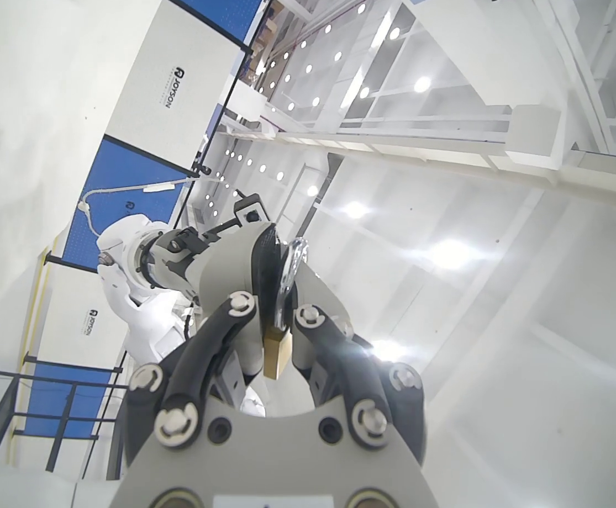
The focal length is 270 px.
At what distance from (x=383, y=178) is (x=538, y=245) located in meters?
2.642

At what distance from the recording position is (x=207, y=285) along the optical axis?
104 mm

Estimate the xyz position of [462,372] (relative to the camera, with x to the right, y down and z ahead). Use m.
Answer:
(2.297, 1.769, 4.098)

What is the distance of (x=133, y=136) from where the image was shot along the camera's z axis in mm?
2412

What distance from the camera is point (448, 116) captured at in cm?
430.9

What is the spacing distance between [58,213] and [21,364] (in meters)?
4.747

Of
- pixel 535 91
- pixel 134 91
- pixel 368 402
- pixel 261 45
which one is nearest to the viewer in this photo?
pixel 368 402

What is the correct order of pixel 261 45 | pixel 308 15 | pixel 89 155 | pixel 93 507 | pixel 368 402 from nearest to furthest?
1. pixel 368 402
2. pixel 93 507
3. pixel 89 155
4. pixel 308 15
5. pixel 261 45

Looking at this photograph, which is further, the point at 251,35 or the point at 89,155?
the point at 251,35

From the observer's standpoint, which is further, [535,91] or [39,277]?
[535,91]

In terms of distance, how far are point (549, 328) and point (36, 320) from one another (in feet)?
22.362

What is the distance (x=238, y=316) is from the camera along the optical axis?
0.284ft

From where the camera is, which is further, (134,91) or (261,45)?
(261,45)

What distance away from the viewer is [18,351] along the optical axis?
2.902m

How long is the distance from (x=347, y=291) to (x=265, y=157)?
460.2 centimetres

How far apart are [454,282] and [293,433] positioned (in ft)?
16.061

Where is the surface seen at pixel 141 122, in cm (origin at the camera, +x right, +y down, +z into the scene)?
(-163.8, -130.1, 237.5)

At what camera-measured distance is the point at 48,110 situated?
0.734 ft

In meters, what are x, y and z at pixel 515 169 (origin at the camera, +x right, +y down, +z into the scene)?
(3.066, -1.244, 4.027)

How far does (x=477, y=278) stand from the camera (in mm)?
4195

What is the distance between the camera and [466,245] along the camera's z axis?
4.355 m

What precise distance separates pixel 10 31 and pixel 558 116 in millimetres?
4690

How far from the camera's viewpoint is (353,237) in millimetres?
5448
